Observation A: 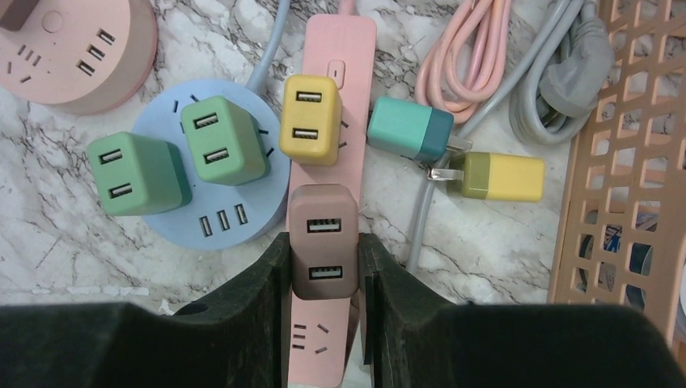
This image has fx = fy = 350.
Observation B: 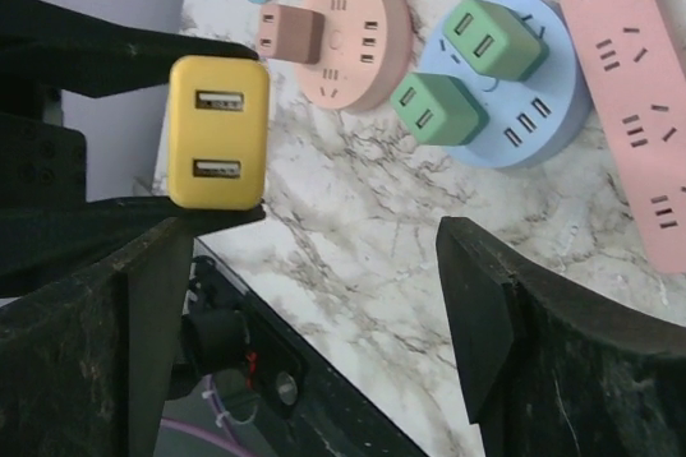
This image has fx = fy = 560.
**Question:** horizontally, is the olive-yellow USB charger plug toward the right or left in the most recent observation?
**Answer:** left

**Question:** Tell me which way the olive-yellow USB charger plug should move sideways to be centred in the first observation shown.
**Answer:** left

